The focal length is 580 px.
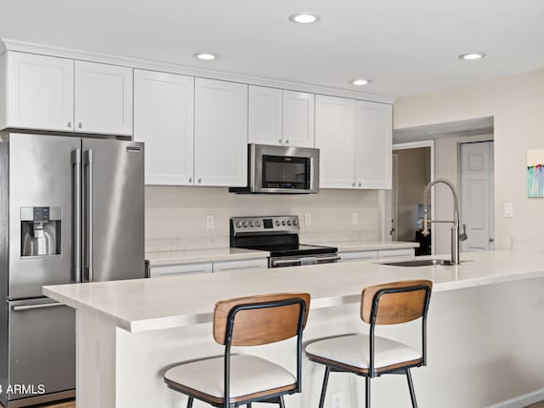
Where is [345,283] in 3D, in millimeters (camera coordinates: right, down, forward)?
(328, 353, 2563)

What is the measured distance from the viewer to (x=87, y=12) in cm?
311

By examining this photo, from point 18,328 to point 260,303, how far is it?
2.24 metres

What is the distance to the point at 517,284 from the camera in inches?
135

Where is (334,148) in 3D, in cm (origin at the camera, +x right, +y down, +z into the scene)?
(56, -50, 520)

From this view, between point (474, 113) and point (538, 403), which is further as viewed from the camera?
point (474, 113)

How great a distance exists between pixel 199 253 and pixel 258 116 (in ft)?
4.11

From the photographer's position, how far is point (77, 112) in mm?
3900

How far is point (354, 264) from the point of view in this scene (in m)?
3.36

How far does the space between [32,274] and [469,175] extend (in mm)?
5020

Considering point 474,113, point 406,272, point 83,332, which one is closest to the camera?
point 83,332

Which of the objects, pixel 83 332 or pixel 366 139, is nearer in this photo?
pixel 83 332

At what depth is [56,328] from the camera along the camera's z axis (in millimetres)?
3557

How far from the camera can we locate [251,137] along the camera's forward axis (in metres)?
4.70

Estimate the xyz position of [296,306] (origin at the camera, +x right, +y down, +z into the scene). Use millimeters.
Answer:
(84, 343, 1933)

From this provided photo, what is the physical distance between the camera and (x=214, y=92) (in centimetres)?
453

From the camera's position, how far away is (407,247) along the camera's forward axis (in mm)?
5365

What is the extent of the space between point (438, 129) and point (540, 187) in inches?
53.6

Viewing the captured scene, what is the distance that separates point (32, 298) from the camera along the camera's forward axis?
3.50 meters

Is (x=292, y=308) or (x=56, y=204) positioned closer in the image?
(x=292, y=308)

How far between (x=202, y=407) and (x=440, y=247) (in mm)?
5267

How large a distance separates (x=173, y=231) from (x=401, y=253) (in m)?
2.11

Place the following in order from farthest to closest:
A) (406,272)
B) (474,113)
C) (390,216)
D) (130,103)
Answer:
(390,216)
(474,113)
(130,103)
(406,272)
